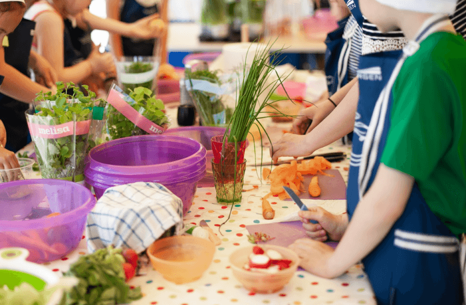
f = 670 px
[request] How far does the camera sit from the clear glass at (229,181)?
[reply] Roughly 1513 mm
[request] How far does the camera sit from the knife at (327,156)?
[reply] Roughly 1805 mm
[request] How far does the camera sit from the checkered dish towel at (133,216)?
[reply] Roughly 1234 mm
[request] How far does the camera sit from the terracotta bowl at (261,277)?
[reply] Roughly 1169 mm
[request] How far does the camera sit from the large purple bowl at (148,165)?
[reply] Roughly 1549 mm
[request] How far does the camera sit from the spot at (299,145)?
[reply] Roughly 1602 mm
